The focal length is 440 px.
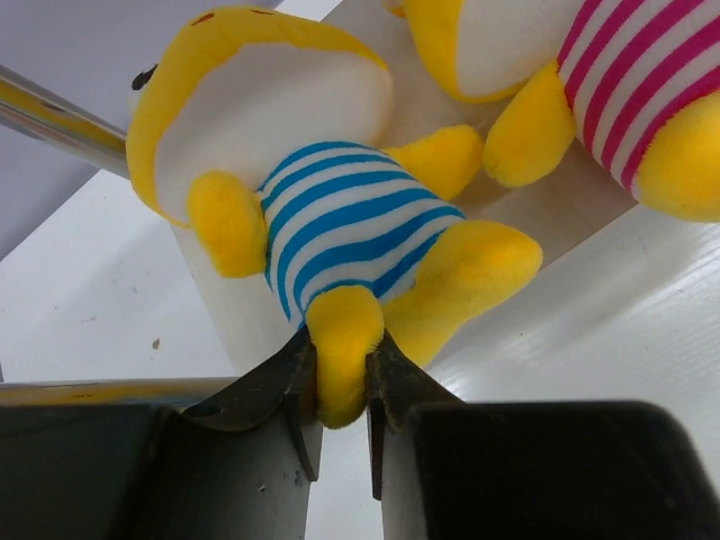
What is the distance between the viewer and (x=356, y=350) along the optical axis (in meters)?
0.108

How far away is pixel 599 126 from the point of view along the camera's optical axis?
147 mm

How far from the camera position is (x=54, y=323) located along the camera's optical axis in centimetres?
41.1

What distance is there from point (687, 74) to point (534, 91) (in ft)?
0.154

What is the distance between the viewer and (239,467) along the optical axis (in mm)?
52

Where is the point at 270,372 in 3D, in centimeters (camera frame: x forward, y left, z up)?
(9.4, 2.0, -2.1)

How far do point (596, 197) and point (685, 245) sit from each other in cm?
8.1

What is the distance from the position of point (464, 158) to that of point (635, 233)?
0.125 meters

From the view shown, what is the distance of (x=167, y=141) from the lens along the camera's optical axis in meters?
0.163

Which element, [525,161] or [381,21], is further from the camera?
[381,21]

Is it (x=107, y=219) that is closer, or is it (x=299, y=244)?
(x=299, y=244)

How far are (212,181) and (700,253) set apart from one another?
0.238m

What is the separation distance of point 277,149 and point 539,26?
0.103m

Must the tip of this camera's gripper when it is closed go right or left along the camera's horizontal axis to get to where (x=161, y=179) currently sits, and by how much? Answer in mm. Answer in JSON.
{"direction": "left", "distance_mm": 71}

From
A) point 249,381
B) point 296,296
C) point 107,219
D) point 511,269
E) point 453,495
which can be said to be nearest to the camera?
point 453,495

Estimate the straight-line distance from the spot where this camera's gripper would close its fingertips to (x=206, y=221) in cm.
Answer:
6.1

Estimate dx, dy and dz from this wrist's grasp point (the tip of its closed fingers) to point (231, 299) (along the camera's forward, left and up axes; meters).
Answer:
(0.105, 0.070, 0.003)

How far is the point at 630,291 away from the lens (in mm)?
234

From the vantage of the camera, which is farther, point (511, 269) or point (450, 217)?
point (450, 217)

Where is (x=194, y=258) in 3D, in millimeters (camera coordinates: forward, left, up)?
(271, 104, 11)

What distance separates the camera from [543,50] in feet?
0.509

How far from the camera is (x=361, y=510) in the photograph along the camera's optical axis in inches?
10.62

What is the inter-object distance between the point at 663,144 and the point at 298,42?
130 mm

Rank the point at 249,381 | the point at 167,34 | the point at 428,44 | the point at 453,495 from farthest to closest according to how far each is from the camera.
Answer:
the point at 167,34 → the point at 428,44 → the point at 249,381 → the point at 453,495

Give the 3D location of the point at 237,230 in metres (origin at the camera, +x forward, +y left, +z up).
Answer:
(0.154, 0.044, 0.016)

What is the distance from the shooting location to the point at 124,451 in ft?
0.104

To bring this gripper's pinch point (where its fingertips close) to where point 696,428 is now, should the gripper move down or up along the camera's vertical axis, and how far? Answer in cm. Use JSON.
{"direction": "down", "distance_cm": 5.8}
